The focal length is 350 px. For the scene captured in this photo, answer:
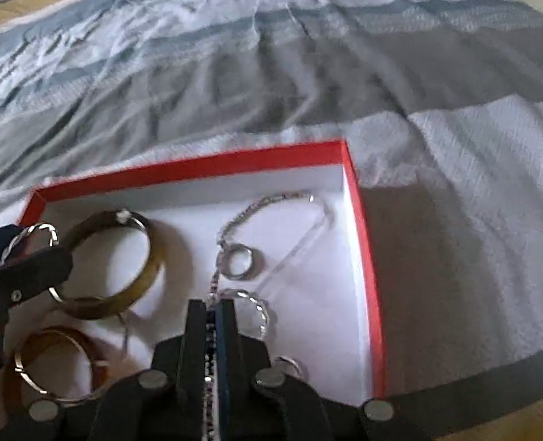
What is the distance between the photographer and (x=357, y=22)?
0.358m

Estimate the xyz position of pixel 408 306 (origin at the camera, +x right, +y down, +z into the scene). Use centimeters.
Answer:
(6.7, 4.1, 15.8)

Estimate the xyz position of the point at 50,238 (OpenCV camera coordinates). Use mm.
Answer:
(-131, 11, 181)

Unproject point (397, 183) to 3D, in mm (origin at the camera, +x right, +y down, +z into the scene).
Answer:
(77, -22, 203)

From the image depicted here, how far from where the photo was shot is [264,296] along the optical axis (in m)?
0.175

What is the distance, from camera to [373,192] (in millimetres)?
201

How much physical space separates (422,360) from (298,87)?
8.79 inches

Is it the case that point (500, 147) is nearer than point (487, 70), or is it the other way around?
point (500, 147)

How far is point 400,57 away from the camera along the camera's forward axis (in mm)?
293

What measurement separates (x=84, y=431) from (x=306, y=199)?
0.552 feet

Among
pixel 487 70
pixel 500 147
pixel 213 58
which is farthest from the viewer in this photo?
pixel 213 58

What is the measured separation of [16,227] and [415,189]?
230mm

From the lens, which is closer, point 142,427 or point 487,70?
point 142,427

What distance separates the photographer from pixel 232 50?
34.7cm

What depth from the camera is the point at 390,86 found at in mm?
264

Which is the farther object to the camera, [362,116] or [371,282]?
[362,116]

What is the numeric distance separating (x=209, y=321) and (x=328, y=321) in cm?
7.1

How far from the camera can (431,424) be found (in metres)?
0.123

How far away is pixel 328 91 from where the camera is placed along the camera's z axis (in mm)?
268

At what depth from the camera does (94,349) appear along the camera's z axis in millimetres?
160

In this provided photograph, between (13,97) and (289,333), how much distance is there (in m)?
0.529

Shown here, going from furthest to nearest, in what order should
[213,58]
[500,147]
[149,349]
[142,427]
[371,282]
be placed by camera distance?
[213,58], [500,147], [149,349], [371,282], [142,427]

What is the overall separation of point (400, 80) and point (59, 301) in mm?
301
